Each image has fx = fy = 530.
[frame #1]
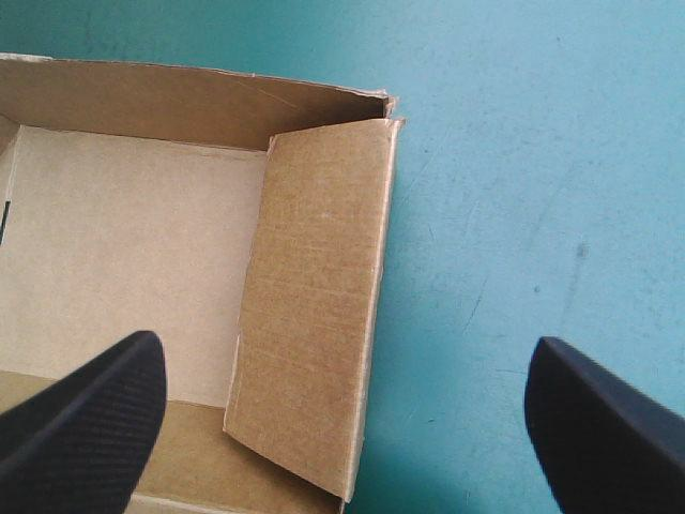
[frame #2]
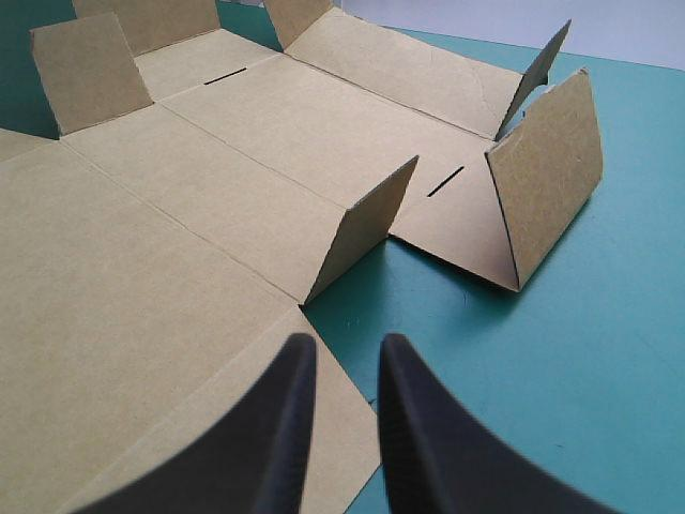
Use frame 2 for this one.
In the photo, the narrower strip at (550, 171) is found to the right of the gripper.
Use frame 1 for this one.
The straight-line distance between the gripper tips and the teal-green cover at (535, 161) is twenty-eight centimetres.
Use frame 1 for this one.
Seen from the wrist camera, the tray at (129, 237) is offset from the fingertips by fifteen centimetres to the left.
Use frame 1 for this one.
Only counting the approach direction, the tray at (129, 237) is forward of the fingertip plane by twenty-four centimetres.
